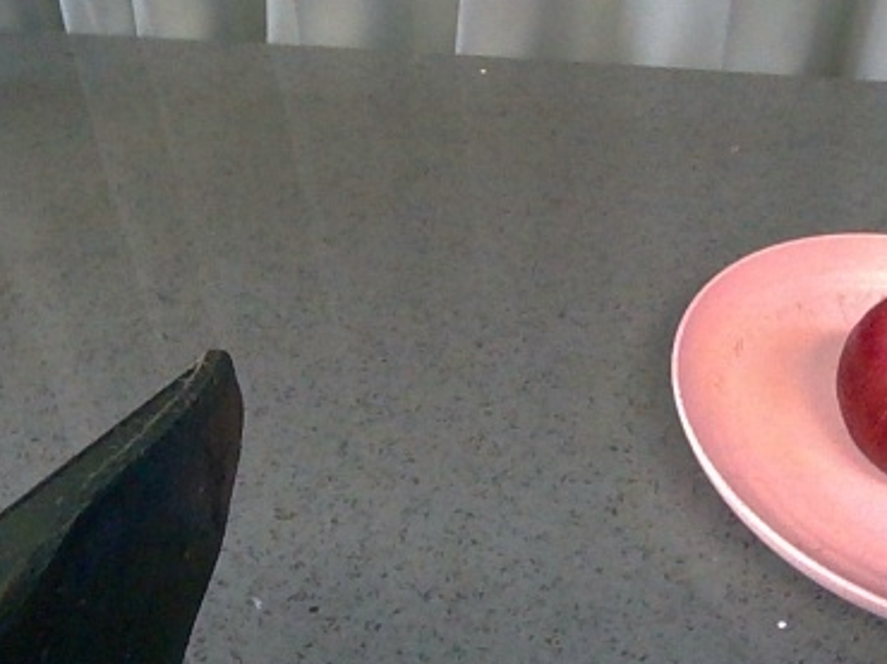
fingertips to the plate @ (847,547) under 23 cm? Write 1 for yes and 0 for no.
0
